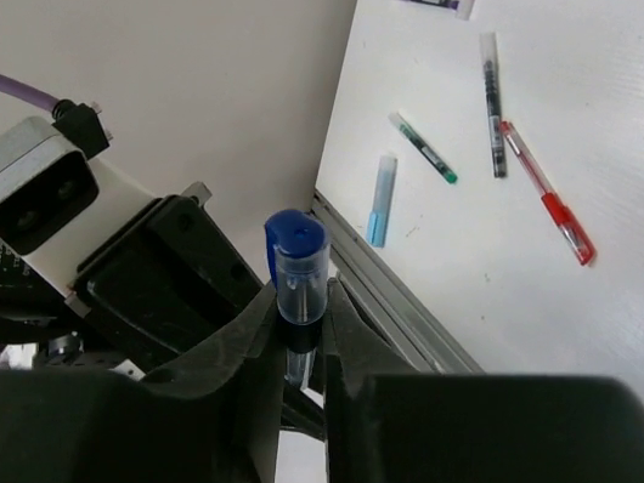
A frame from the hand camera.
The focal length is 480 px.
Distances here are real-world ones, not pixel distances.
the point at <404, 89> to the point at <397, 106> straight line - 2.2 cm
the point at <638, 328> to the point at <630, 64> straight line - 18.9 cm
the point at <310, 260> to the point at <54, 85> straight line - 65.6 cm
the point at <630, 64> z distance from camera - 33.4 cm
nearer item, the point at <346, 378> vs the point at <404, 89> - The point at <346, 378>
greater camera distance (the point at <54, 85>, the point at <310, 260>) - The point at <54, 85>
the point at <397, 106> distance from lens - 58.4 cm
